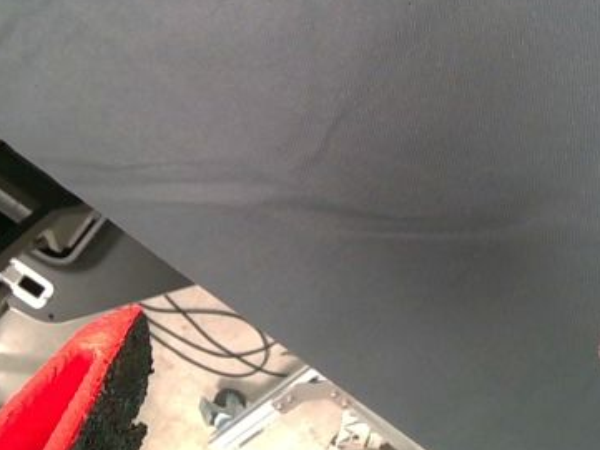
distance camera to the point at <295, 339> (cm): 28.2
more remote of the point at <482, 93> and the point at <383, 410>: point at <383, 410>
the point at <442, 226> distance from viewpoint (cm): 24.8
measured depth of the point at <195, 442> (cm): 160.2
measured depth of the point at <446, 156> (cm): 23.5
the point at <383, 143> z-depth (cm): 23.6
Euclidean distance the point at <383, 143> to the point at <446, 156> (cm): 2.4
